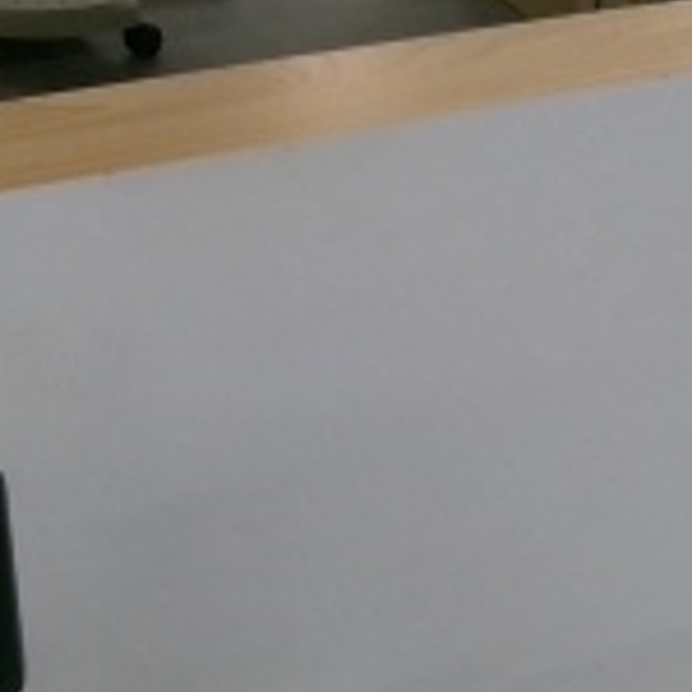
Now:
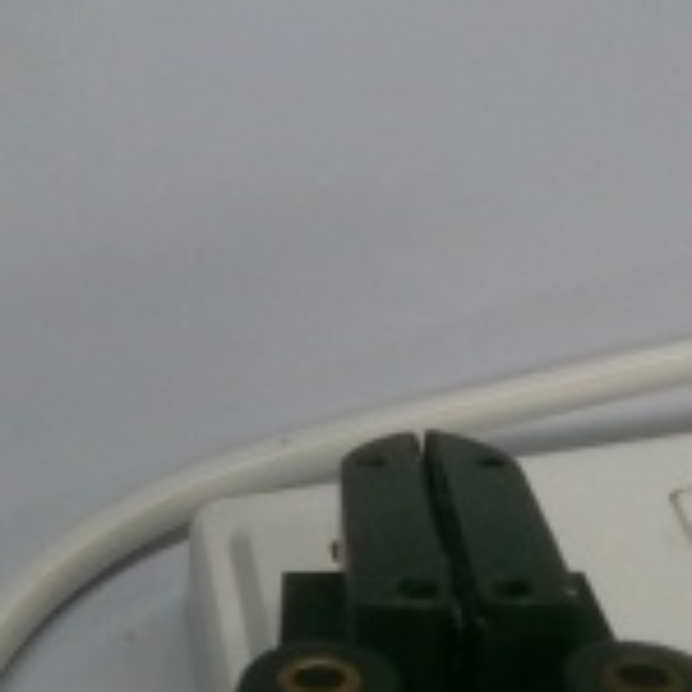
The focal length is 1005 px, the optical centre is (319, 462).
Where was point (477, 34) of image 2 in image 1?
[537, 384]
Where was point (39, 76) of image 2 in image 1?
[140, 443]
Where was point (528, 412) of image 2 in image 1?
out of view
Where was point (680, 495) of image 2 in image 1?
out of view
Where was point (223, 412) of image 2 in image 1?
out of view
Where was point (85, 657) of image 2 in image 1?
out of view
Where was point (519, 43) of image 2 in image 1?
[576, 392]
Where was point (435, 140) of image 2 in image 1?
[496, 496]
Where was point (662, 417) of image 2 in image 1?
out of view
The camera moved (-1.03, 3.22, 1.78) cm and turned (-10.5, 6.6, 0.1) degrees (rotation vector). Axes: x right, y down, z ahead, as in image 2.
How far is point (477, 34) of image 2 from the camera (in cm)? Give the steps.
Match in image 1: (537, 384)
Lens distortion: small
With the camera's turn undone = (537, 384) rotated by (10.5, -6.6, -0.1) degrees = (423, 197)
Parallax in y = 197 − 34 = 163 px
Pixels from centre = 197 − 462 = -265 px
Depth = (focal length × move down − pixels from centre × move ahead) ÷ parallax = (1005 × 3.22 − (-265) × 1.78) ÷ 163 = (3236.1 − (-471.7)) ÷ 163 = 3707.8 ÷ 163 = 22.7 cm
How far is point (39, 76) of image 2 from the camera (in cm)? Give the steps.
Match in image 1: (140, 443)
Lens distortion: small
With the camera's turn undone = (140, 443) rotated by (10.5, -6.6, -0.1) degrees = (12, 253)
Parallax in y = 253 − 76 = 177 px
Pixels from centre = 253 − 462 = -209 px
Depth = (focal length × move down − pixels from centre × move ahead) ÷ parallax = (1005 × 3.22 − (-209) × 1.78) ÷ 177 = (3236.1 − (-372.02)) ÷ 177 = 3608.12 ÷ 177 = 20.4 cm
